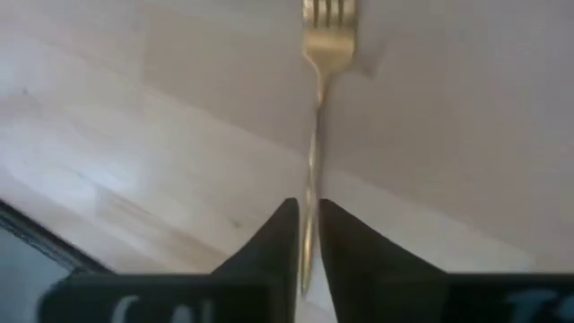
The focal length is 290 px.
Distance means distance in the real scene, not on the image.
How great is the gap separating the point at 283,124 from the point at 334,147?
2.9 centimetres

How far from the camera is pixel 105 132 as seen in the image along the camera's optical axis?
0.682 ft

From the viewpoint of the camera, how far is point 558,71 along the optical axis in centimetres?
10.3

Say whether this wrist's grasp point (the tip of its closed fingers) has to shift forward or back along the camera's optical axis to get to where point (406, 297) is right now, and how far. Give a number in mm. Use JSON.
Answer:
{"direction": "back", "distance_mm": 61}

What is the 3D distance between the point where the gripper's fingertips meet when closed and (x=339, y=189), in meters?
0.05

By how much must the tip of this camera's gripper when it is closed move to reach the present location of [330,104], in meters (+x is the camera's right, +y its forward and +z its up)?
(0.010, 0.030, 0.045)

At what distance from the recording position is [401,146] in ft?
0.43

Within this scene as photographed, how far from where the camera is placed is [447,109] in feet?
0.40

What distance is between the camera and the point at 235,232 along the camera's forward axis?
191 mm

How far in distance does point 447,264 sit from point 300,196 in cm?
8.1

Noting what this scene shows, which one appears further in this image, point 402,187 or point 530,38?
point 402,187

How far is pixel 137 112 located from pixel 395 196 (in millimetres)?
165

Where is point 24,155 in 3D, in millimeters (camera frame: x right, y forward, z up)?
(-240, 264, 4)

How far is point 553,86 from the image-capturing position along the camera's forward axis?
0.345 feet

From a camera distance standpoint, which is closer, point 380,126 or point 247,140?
point 380,126

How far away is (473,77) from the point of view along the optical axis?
0.373 ft

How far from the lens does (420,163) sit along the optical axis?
0.13 meters

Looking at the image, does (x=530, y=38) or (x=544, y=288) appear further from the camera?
(x=530, y=38)

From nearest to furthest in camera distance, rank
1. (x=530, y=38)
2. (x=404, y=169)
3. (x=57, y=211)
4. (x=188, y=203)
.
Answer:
(x=530, y=38) < (x=404, y=169) < (x=188, y=203) < (x=57, y=211)

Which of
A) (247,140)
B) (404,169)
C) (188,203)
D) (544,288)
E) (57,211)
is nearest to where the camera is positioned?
(544,288)

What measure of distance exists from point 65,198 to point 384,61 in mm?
285

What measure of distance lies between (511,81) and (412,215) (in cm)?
7.0

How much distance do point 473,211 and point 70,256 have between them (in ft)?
1.11

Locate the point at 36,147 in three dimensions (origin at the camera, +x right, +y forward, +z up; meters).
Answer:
(-0.218, 0.251, 0.011)

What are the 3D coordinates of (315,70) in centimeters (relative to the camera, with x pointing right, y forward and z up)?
(1.4, 13.7, 4.2)

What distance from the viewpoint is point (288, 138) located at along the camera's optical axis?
0.504 feet

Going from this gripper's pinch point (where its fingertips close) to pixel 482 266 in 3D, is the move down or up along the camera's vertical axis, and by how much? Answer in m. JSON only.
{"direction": "down", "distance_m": 0.031}
